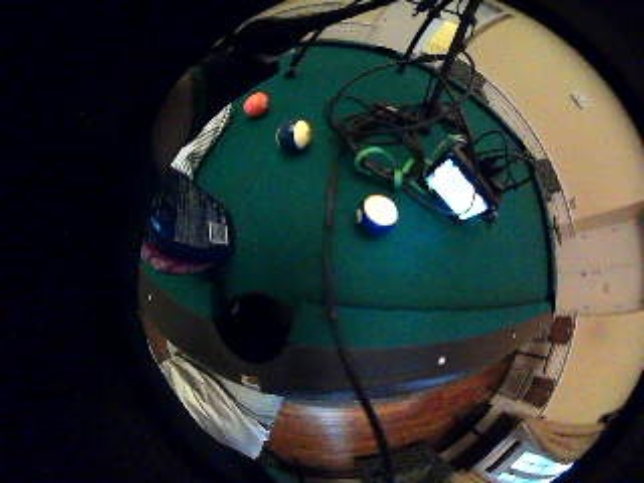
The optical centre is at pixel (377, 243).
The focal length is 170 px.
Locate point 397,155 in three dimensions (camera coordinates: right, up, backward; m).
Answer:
(0.040, 0.178, -0.303)

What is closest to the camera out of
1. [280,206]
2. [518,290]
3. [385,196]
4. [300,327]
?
[300,327]

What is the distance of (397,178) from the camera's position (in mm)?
249

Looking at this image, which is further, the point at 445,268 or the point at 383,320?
the point at 445,268

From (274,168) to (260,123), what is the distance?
0.15 metres

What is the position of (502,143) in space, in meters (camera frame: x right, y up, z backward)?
(0.591, 0.475, -0.536)

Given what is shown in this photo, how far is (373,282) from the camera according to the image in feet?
0.78

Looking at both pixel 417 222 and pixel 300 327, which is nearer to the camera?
pixel 300 327

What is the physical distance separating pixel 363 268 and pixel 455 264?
17.9cm

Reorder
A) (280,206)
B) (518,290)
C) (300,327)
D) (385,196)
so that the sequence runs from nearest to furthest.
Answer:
(300,327) < (280,206) < (385,196) < (518,290)

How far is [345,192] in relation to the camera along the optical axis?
25.4 centimetres

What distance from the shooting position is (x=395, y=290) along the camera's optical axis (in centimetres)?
24.4

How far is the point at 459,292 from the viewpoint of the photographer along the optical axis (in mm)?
282

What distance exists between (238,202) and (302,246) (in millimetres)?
138

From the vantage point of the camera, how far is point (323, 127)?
0.876 ft

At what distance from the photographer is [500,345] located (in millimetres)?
257

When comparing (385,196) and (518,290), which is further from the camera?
(518,290)

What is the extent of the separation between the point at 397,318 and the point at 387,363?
0.231ft

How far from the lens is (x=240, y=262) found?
0.18 m

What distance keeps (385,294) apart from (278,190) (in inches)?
9.05

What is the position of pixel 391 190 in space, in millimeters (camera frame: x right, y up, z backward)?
(24, 95, -282)

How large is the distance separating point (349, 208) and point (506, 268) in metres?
0.41

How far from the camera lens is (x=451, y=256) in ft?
0.96
